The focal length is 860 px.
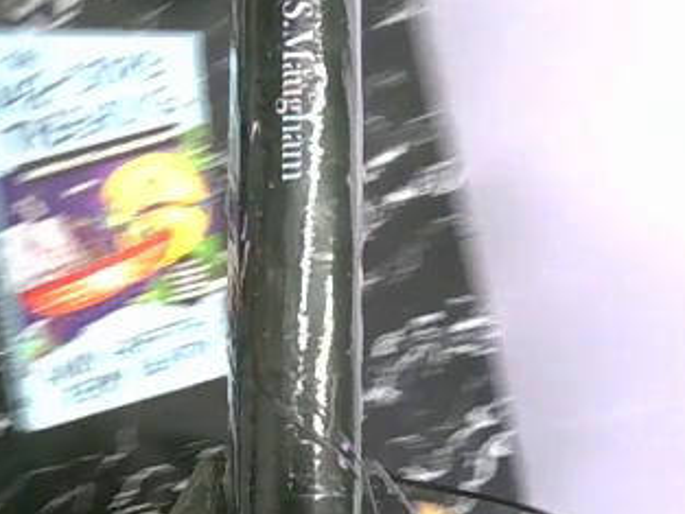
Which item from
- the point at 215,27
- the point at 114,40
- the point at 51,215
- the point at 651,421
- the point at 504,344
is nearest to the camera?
the point at 51,215

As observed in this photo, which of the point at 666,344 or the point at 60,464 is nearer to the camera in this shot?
the point at 60,464

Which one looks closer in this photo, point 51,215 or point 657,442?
point 51,215

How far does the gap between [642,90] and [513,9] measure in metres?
0.114

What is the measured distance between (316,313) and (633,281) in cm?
60.9

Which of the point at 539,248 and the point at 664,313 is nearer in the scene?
the point at 664,313

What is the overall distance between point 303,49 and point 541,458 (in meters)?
0.740

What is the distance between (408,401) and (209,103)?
29.2 centimetres

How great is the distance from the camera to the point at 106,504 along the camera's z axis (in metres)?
0.475

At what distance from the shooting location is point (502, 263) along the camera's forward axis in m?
0.751

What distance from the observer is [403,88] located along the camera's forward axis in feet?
2.277

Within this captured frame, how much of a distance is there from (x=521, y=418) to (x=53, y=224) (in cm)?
50.7

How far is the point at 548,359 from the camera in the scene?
75.5 centimetres

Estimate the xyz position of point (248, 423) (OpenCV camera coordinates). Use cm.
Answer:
(-1.2, 2.2, 10.9)

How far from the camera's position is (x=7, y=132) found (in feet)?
1.388

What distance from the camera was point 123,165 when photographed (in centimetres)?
47.0

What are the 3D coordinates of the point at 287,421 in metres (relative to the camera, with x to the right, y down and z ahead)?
(-0.007, 0.021, 0.107)

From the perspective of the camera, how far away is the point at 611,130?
64.7cm

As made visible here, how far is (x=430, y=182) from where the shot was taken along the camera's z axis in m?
0.717

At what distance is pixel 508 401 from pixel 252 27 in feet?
2.353

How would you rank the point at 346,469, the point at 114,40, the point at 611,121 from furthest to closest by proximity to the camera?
1. the point at 611,121
2. the point at 114,40
3. the point at 346,469

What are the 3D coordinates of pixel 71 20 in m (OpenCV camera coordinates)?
(-0.147, -0.127, 0.474)

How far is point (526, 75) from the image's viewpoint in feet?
2.216
